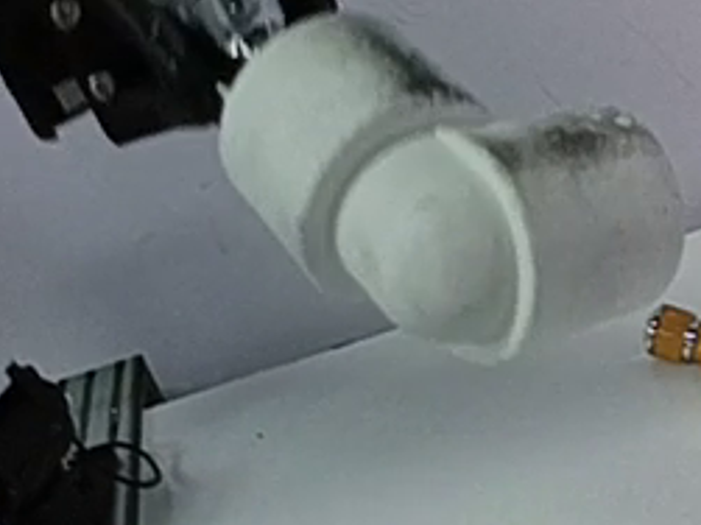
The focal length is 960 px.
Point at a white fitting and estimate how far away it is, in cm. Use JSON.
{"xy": [492, 235], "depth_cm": 12.0}
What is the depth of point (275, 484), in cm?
68.4
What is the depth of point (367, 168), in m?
0.129
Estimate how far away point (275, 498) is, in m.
0.670
